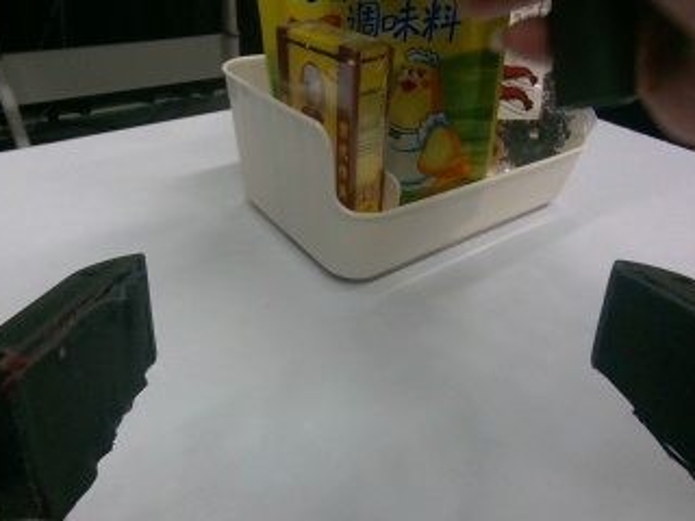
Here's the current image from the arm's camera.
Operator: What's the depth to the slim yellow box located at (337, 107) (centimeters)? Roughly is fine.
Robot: 22
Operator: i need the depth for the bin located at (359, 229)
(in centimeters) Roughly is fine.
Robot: 24
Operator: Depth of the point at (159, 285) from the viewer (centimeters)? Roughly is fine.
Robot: 25
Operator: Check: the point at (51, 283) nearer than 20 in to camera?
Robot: yes
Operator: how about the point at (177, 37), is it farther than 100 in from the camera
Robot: no
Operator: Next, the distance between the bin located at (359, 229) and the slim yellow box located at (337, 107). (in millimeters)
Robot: 59
